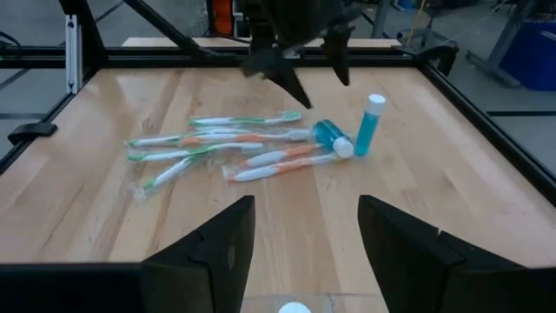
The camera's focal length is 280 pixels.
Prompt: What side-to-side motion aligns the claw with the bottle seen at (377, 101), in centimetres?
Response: 11.6cm to the right, roughly.

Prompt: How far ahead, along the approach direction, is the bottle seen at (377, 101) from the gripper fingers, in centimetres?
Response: The bottle seen at (377, 101): 26.9cm.

